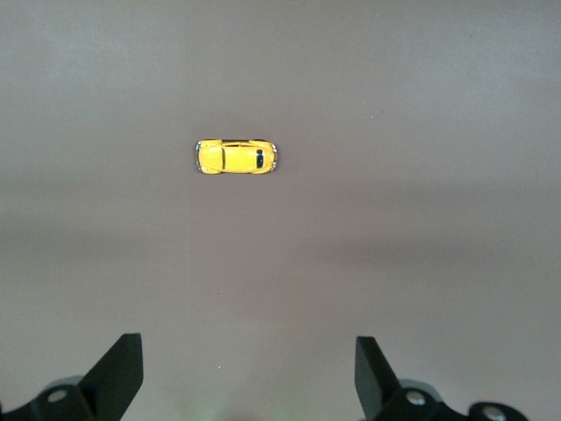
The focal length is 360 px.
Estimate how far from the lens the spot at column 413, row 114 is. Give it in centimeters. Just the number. 51.4
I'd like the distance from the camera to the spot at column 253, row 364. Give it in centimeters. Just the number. 61.8
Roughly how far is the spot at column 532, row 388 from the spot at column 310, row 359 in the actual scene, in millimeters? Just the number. 410
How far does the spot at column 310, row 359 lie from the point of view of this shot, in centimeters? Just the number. 62.0
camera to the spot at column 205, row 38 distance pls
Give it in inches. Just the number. 18.8
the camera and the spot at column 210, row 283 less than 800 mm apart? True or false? true
